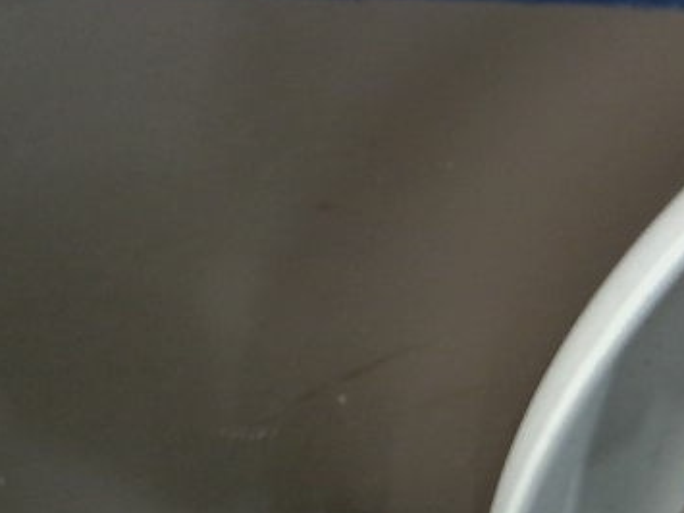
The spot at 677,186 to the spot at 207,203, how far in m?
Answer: 0.074
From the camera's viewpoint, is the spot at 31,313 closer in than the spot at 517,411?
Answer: yep
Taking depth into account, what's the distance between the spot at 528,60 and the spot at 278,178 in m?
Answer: 0.039
